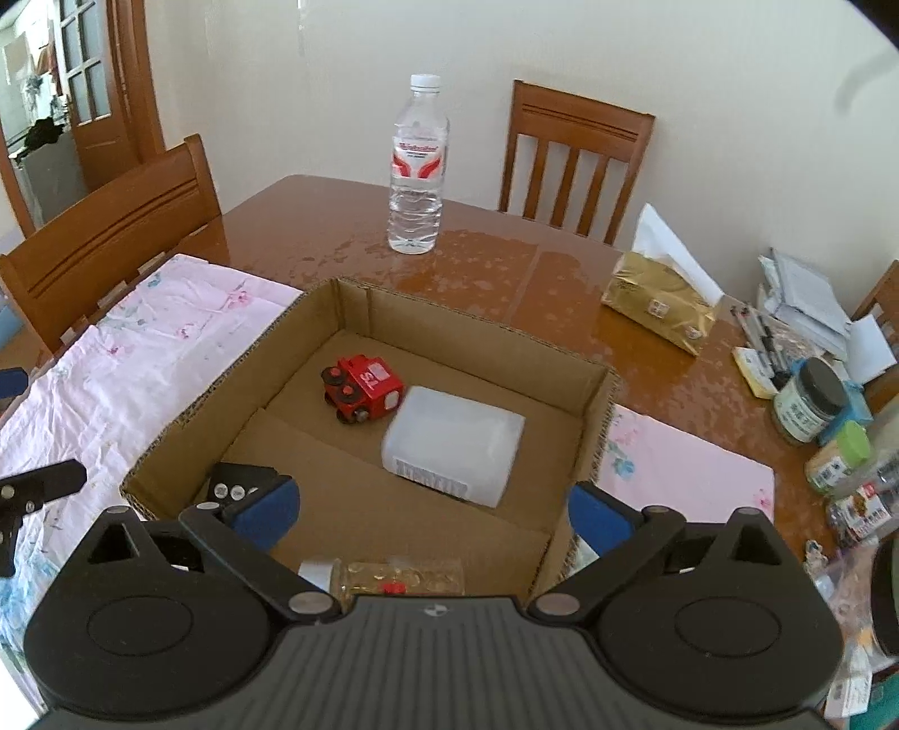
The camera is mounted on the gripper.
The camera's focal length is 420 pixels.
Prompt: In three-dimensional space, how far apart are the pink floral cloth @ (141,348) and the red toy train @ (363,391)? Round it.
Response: Around 11 inches.

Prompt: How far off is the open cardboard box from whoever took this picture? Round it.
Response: 13 inches.

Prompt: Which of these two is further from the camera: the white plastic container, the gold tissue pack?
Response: My answer is the gold tissue pack.

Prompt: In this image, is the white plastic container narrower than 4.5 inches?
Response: yes

